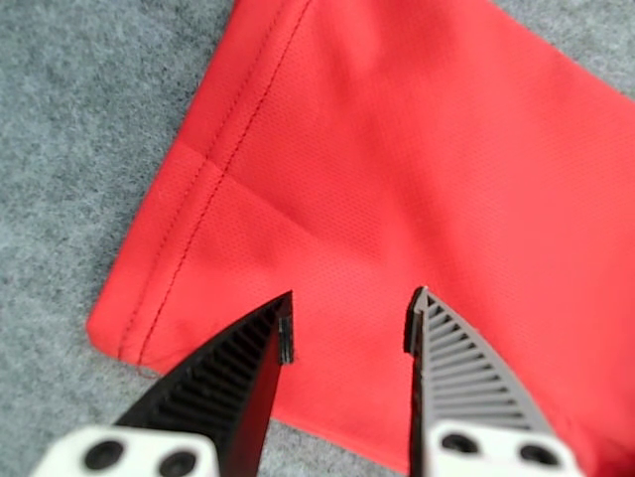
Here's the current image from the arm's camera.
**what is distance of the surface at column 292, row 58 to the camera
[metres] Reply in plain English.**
0.150 meters, roughly.

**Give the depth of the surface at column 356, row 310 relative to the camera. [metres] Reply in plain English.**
About 0.163 meters from the camera.

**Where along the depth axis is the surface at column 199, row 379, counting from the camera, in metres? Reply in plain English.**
That's 0.093 meters.

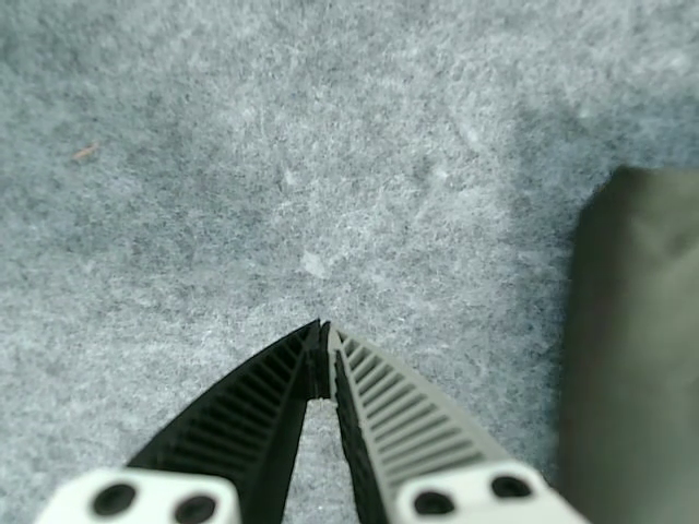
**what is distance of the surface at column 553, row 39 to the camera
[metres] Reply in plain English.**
0.110 meters, roughly.

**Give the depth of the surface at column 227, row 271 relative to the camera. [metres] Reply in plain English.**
About 0.128 meters from the camera.

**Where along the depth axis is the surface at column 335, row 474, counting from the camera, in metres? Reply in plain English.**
That's 0.153 meters.

